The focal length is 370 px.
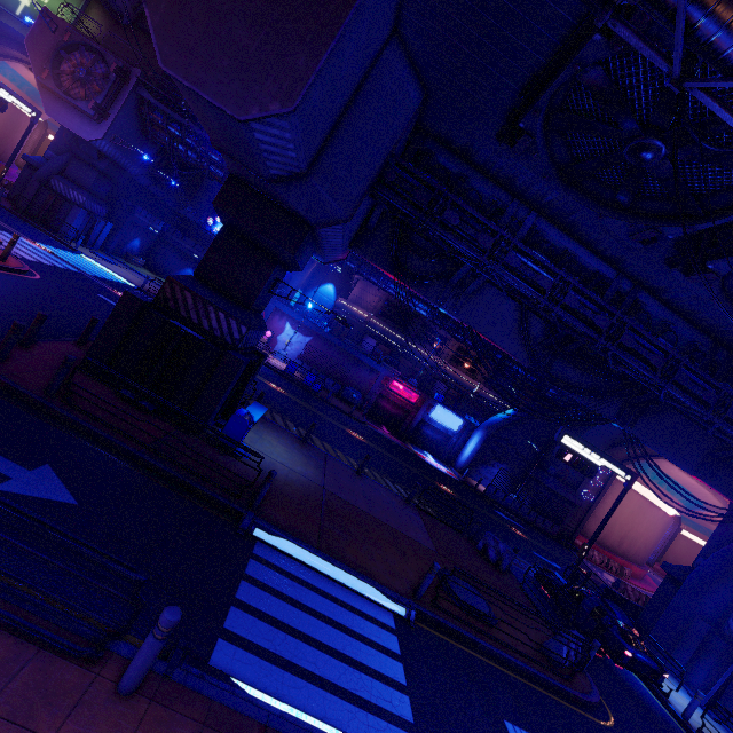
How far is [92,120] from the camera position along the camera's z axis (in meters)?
25.9

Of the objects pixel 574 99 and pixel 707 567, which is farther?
pixel 707 567

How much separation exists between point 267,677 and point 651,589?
159 ft

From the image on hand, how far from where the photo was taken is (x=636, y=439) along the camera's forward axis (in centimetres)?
1727

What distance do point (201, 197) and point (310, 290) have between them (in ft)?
59.3

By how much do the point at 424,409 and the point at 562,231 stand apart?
2490 cm

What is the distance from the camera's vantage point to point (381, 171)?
458 inches

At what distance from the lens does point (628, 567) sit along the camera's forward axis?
36.8 meters

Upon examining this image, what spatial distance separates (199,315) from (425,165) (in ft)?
33.6

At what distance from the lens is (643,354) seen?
42.3 ft

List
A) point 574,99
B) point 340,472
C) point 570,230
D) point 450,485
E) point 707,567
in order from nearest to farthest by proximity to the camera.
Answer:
point 574,99
point 570,230
point 340,472
point 707,567
point 450,485

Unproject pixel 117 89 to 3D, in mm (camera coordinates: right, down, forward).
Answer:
(-17385, -19303, 25578)

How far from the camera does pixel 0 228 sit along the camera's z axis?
21.1m

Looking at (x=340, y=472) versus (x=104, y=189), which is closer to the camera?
(x=340, y=472)

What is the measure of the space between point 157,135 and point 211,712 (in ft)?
118

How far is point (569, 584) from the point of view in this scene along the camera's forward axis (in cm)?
1577

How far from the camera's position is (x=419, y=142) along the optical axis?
1302cm

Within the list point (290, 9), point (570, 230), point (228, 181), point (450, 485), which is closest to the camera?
point (290, 9)

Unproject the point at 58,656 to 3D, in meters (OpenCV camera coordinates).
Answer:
(-3.56, 3.36, 4.24)

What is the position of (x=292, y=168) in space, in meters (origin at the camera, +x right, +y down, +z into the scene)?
(-1.93, -5.15, 9.56)

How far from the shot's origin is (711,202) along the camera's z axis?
328 inches

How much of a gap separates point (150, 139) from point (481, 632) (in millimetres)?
37501

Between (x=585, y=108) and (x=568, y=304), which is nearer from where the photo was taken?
(x=585, y=108)
